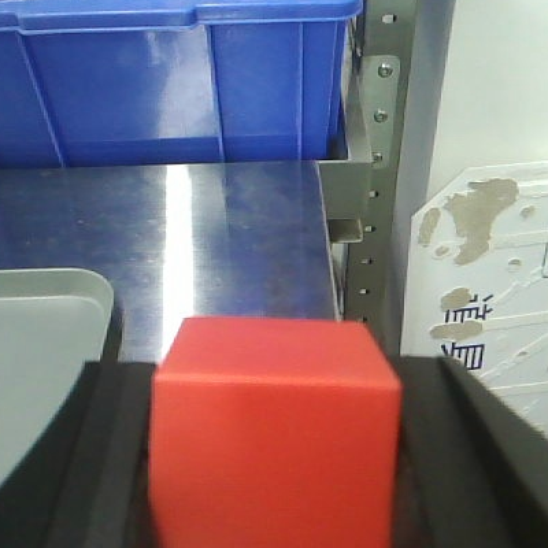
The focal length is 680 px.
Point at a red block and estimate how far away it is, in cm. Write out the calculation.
Pixel: (274, 396)
Edges: (150, 444), (399, 444)
Size in the image = 399 - 150 = 249 px
Real size ≈ 3.2 cm
Distance from the camera = focal length * real size / size in the image = 680 * 3.2 / 249 = 8.7 cm
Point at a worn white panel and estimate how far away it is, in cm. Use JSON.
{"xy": [528, 285], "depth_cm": 93.7}
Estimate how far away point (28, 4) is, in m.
0.472
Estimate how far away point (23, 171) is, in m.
0.561
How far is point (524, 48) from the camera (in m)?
0.752
